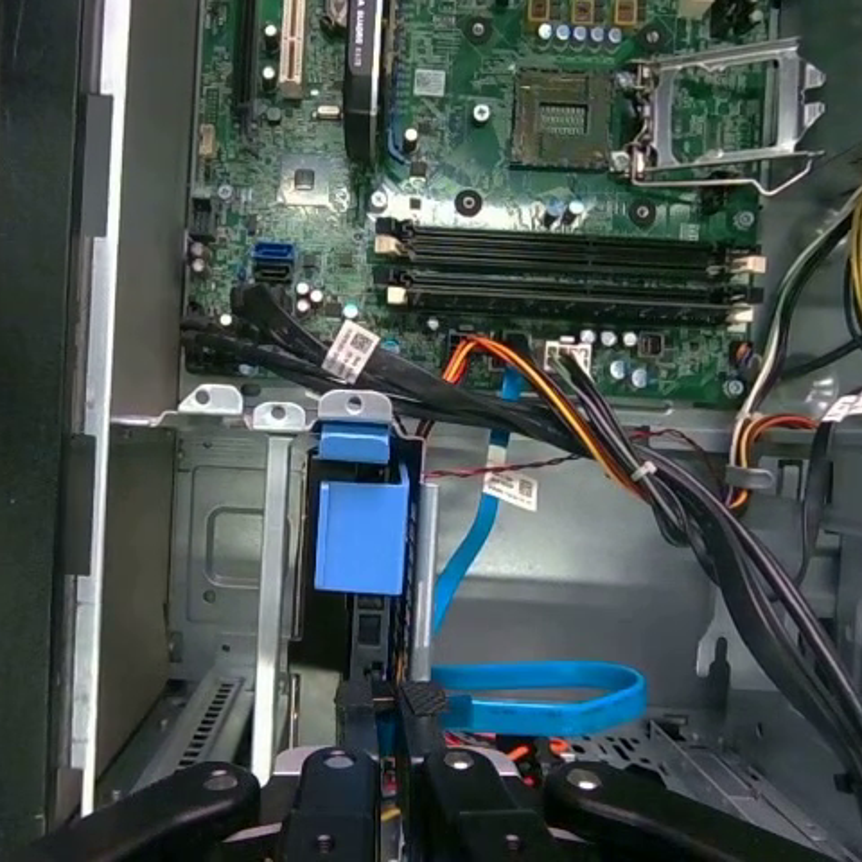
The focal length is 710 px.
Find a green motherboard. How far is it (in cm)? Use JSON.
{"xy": [491, 211], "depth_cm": 30.9}
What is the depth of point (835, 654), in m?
0.210
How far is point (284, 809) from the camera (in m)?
0.101
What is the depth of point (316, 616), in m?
0.176
